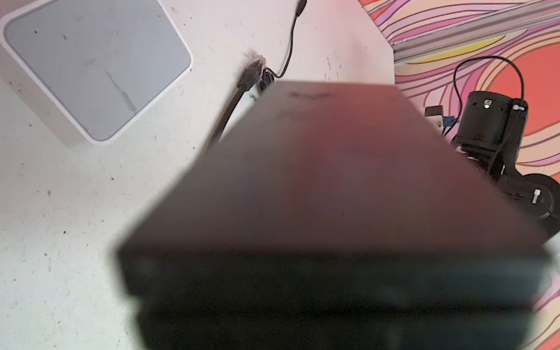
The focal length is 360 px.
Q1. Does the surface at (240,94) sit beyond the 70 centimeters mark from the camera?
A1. No

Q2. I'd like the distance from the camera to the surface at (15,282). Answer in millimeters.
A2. 201 millimeters

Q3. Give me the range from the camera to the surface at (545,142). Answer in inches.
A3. 24.8 inches

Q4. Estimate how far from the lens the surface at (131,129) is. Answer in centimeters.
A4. 26.2 centimeters

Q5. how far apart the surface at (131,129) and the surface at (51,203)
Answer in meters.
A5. 0.067 meters

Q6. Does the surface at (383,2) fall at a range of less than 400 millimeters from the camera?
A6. No

